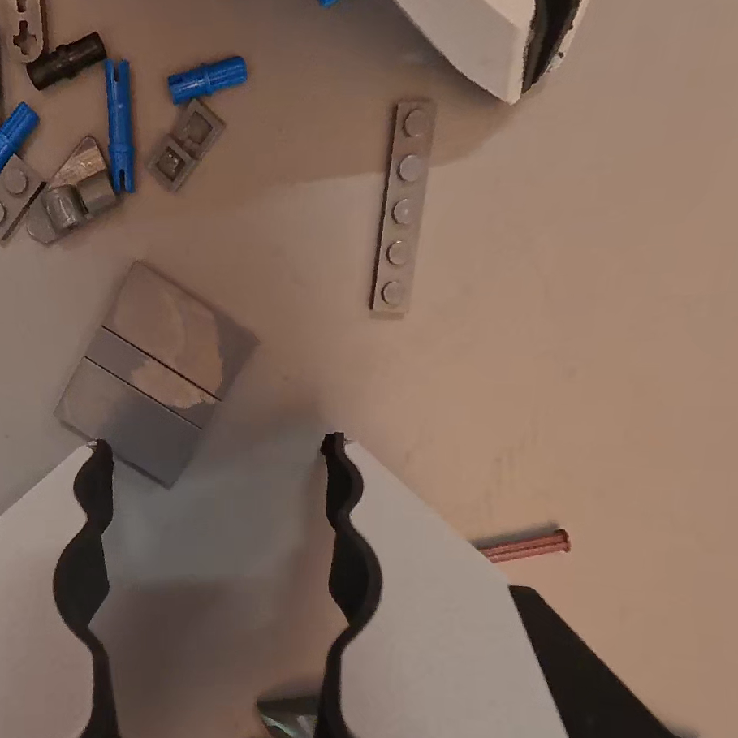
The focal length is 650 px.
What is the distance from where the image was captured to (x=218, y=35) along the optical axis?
0.477 ft

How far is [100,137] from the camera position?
0.144m

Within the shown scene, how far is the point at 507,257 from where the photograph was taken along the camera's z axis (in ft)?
0.526

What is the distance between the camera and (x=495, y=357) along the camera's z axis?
0.163 m

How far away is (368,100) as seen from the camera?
15.2 centimetres

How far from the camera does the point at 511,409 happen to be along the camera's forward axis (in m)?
0.165

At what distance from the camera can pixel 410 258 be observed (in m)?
0.155

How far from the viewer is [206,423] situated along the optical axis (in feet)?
0.498

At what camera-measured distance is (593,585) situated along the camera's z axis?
0.572 feet
